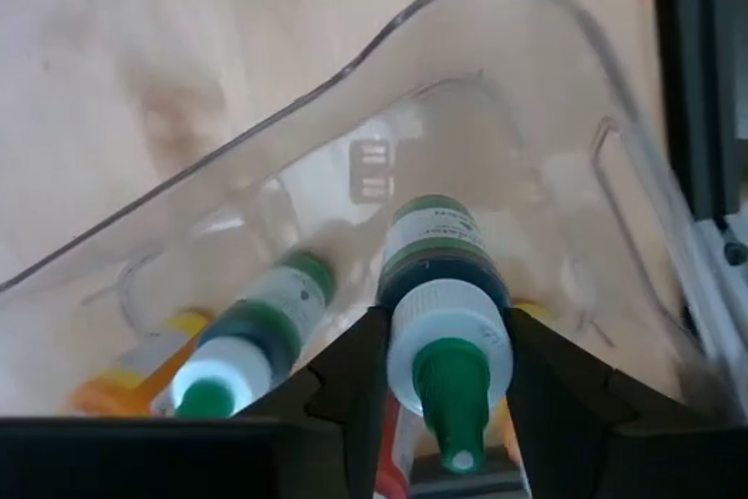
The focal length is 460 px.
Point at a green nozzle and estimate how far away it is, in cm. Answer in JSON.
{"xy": [449, 362], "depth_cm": 8.5}
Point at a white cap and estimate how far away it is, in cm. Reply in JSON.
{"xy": [228, 359], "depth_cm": 14.2}
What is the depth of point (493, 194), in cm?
21.6
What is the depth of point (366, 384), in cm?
7.2
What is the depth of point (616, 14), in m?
0.192
